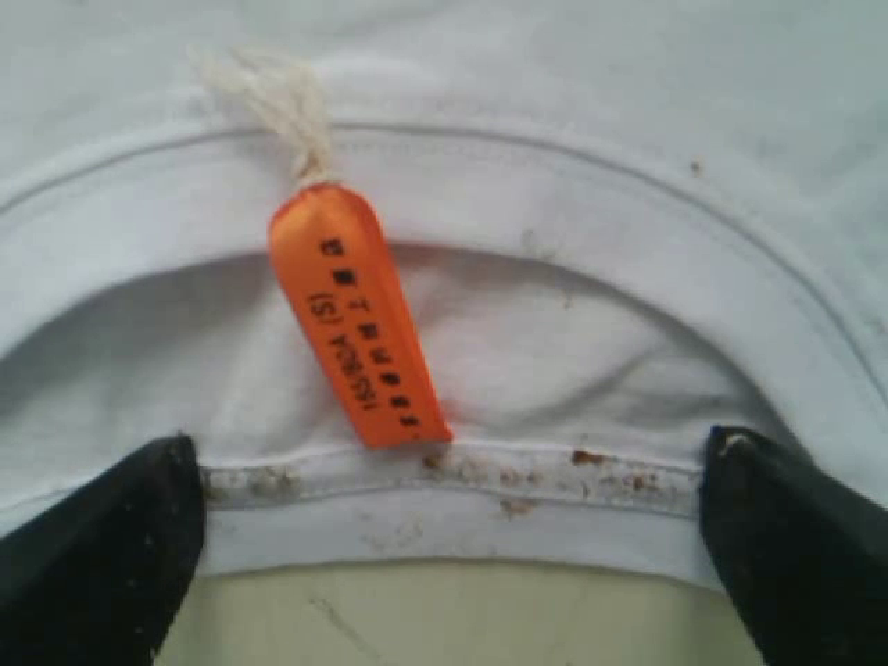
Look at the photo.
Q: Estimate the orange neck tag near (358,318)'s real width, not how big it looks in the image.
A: 0.6 in
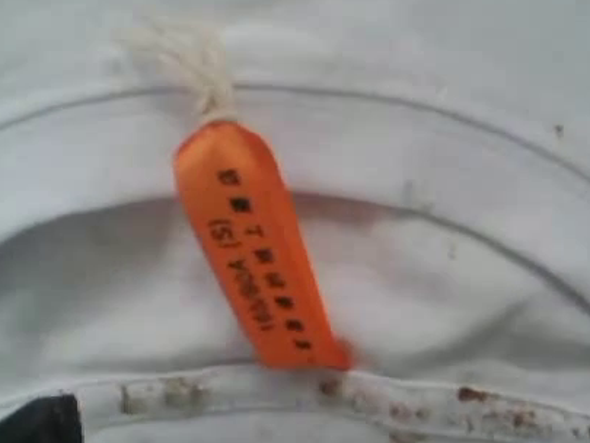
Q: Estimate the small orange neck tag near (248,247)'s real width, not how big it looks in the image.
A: 0.6 in
